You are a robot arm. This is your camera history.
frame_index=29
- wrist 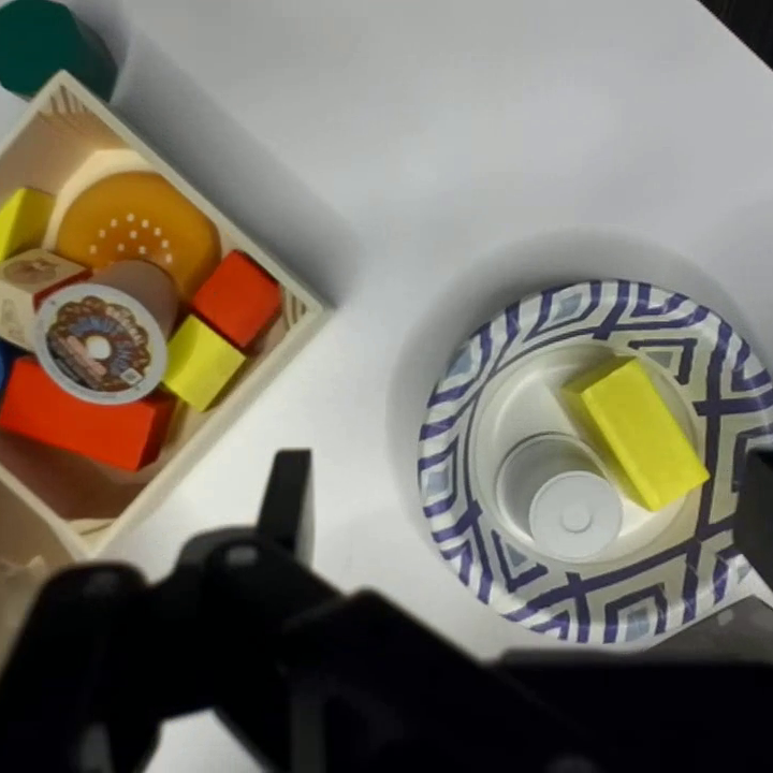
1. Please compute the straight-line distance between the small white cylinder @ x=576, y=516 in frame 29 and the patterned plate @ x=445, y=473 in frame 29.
54 millimetres
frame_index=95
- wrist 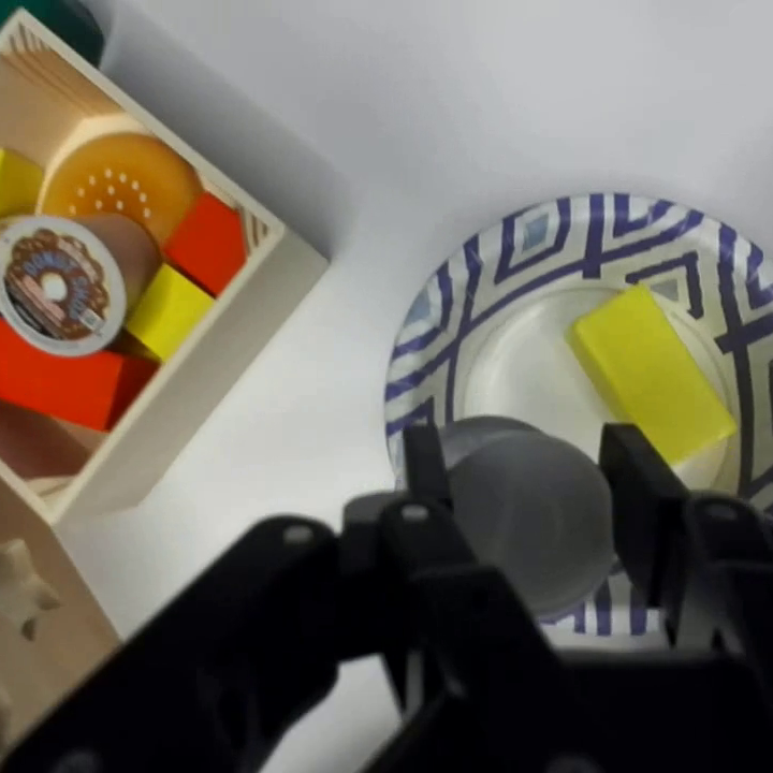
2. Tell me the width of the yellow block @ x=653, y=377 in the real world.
31 millimetres
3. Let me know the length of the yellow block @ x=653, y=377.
59 millimetres
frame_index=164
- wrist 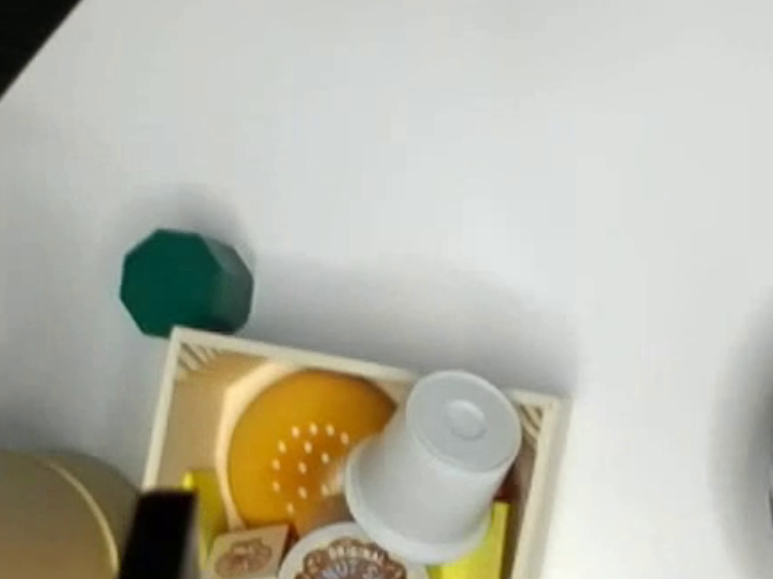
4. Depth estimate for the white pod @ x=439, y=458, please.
392 millimetres
